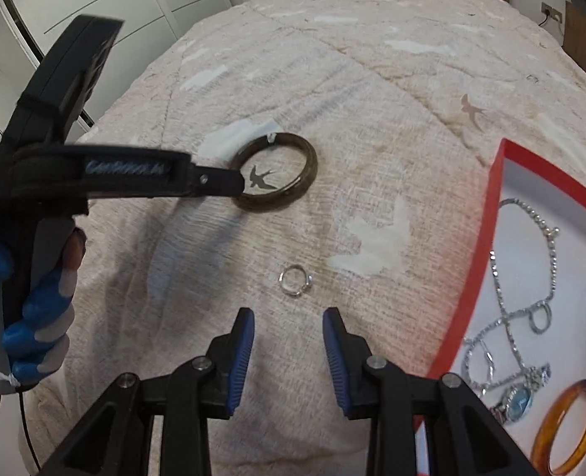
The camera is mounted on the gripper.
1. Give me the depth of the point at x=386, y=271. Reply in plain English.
The point at x=386, y=271 lies at roughly 13.8 cm from the camera.
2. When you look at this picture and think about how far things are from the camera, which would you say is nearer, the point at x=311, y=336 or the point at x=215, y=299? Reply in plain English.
In this photo, of the point at x=311, y=336 and the point at x=215, y=299, the one closer to the camera is the point at x=311, y=336.
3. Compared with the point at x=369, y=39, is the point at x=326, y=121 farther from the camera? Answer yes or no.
no
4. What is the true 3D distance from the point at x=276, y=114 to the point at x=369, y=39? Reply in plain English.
The estimated distance from the point at x=369, y=39 to the point at x=276, y=114 is 27.1 cm.
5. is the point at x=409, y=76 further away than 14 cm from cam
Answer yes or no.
yes
